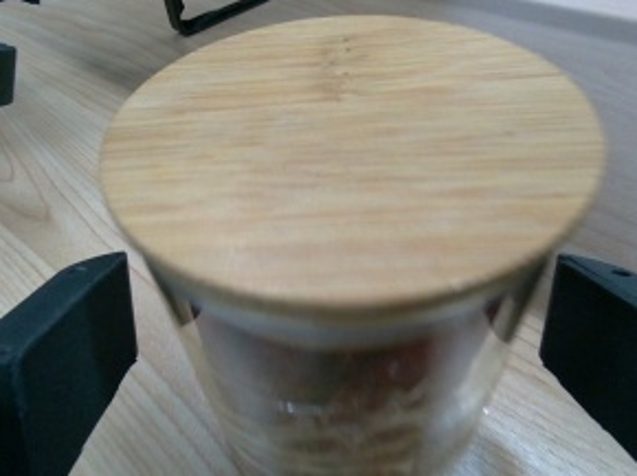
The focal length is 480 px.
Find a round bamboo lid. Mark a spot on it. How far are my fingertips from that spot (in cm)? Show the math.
Where the fingertips would meet: at (332, 283), depth ≈ 11.2 cm
Round bamboo lid: at (352, 161), depth ≈ 6.0 cm
Ahead = object depth - fingertip depth = 6.0 - 11.2 = -5.2 cm
Right of the fingertips ≈ -0.2 cm
Down from the fingertips ≈ -1.9 cm
Straight-line distance = √(ahead² + right² + down²) = √((-5.2)² + (-0.2)² + (-1.9)²) = 5.5 cm
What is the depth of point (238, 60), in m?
0.082
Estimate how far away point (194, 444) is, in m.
0.122
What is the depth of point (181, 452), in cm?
12.1
